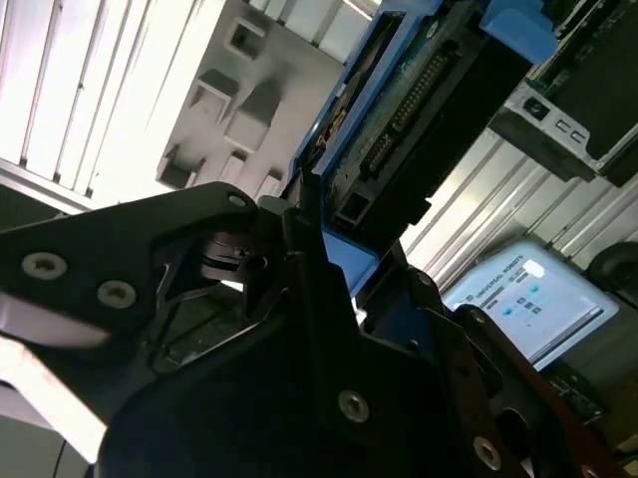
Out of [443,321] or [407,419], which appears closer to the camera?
[407,419]

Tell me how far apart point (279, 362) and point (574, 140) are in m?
0.300

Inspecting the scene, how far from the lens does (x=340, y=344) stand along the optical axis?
0.075 meters

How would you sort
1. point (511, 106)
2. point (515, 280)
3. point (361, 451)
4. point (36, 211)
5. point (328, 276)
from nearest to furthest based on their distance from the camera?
1. point (361, 451)
2. point (328, 276)
3. point (511, 106)
4. point (515, 280)
5. point (36, 211)

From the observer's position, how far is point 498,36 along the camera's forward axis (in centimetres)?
9.7

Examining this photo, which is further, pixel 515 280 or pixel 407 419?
pixel 515 280

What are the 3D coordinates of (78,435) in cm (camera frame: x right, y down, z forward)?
(-3.8, 3.1, 6.1)

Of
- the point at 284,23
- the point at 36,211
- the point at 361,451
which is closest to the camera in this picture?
the point at 361,451

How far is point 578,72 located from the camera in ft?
1.302

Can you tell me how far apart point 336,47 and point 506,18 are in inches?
13.74

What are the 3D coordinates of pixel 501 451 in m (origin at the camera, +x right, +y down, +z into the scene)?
(0.033, 0.039, 0.070)

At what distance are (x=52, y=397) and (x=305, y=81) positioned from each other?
40.9 cm

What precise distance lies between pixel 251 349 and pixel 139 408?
0.072 ft

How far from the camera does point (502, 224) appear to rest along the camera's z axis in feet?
1.708

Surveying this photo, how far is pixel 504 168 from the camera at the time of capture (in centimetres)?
48.0

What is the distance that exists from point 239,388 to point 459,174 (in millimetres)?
470

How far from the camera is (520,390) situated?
9.8 centimetres

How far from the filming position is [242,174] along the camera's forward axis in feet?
1.553

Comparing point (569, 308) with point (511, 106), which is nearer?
point (511, 106)

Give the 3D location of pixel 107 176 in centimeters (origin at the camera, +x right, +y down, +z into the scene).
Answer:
(-26.0, -7.5, 48.7)

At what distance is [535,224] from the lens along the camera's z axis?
0.521m

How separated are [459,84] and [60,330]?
10.5 cm

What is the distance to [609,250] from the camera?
21.05 inches
